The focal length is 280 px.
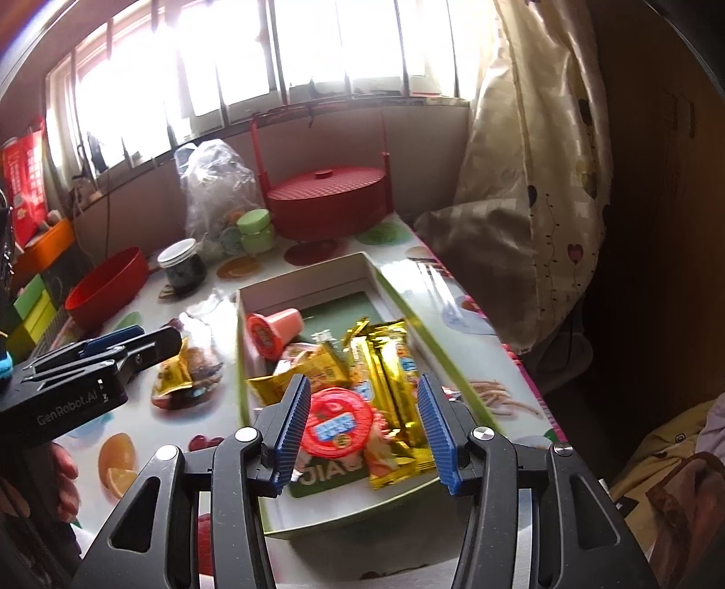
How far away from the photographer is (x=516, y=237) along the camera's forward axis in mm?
487

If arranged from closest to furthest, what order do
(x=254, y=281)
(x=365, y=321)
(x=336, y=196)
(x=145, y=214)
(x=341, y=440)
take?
1. (x=341, y=440)
2. (x=365, y=321)
3. (x=254, y=281)
4. (x=336, y=196)
5. (x=145, y=214)

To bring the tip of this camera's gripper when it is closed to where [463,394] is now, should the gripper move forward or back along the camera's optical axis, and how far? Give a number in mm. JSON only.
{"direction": "forward", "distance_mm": 42}

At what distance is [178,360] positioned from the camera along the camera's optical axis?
0.233 meters

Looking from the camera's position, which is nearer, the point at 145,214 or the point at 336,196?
the point at 336,196

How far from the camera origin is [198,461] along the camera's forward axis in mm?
65

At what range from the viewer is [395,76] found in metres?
0.482

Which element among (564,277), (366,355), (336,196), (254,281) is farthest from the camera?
(564,277)

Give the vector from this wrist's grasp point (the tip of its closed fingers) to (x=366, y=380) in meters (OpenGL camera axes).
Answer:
(0.002, -0.013, -0.059)

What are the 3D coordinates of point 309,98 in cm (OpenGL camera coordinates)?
(-12.3, 49.2, -51.1)

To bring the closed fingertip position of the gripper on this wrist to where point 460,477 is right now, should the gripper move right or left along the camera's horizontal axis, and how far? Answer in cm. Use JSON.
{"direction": "right", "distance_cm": 2.6}

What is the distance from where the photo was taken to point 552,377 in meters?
0.544

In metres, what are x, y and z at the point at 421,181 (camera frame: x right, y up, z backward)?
(0.146, 0.312, -0.623)

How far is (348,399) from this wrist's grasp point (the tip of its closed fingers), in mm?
37

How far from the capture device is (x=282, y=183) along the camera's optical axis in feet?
1.548

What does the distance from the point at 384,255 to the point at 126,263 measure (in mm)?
572

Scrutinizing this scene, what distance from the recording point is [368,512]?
120 millimetres

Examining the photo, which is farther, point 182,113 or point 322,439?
point 182,113

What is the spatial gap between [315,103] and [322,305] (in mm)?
481

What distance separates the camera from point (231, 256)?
0.433m

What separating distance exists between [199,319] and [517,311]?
55.4 centimetres

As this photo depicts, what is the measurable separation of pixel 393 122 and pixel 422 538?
69.8 cm

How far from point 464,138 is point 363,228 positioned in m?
0.418

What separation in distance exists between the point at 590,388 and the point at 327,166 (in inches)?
35.69

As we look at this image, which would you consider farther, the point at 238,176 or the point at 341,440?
the point at 238,176

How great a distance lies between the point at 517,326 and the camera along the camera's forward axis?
502mm

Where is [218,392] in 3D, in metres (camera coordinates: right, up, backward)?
(-0.131, -0.078, -0.223)
